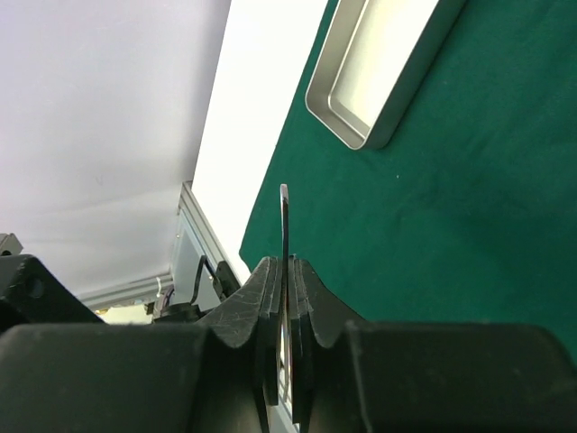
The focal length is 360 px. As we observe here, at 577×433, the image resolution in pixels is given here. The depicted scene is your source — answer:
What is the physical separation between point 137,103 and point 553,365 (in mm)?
601

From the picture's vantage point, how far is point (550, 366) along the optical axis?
0.030 m

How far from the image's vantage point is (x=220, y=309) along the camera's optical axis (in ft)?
0.284

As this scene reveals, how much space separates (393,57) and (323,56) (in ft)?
0.211

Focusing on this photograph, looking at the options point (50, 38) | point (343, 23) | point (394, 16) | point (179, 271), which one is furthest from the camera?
point (179, 271)

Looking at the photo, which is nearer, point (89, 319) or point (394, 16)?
point (89, 319)

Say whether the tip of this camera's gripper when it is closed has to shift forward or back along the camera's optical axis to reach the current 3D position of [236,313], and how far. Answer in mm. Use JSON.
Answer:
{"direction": "back", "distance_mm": 66}

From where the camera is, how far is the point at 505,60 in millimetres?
218

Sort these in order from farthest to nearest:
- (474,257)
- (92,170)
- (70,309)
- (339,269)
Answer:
1. (92,170)
2. (339,269)
3. (474,257)
4. (70,309)

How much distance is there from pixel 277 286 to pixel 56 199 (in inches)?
24.32

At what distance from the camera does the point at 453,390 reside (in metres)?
0.029

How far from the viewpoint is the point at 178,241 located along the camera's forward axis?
76.9 cm

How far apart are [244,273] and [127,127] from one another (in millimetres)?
298

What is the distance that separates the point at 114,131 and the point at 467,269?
0.532 meters

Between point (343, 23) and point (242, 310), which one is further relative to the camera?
point (343, 23)

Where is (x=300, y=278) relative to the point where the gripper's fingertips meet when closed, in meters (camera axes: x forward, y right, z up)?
(-0.038, 0.007, -0.001)

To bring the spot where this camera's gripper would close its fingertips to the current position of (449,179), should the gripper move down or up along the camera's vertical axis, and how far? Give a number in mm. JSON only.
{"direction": "up", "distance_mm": 45}

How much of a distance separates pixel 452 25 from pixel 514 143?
92 mm

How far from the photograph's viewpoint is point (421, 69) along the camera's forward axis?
0.257m

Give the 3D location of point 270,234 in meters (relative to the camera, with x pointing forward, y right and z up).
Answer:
(0.461, -0.021, -0.024)

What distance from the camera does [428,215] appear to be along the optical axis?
276 mm

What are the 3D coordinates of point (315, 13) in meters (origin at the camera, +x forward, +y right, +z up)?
(0.346, 0.029, 0.197)

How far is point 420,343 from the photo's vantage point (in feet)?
0.104

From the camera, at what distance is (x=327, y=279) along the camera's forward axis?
0.381 meters

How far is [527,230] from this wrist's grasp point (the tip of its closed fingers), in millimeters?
171

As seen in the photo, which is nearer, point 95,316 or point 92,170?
point 95,316

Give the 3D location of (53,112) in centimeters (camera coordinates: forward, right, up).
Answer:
(49.2, -32.7, 14.4)
